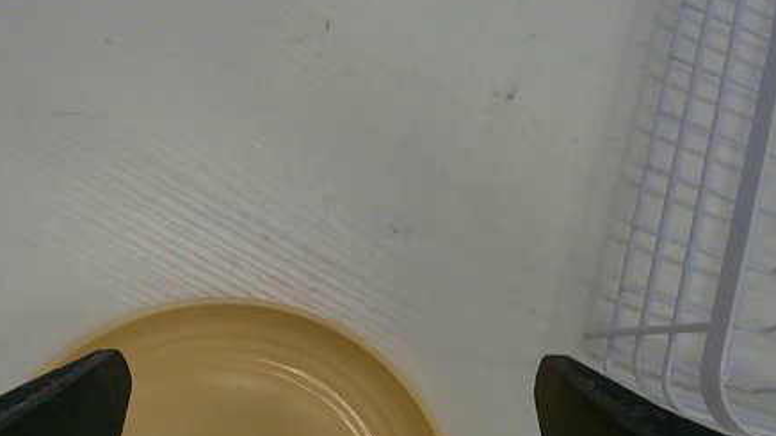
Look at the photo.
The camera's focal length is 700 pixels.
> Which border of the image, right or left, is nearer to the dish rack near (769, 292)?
right
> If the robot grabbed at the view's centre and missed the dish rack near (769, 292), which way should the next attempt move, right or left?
right
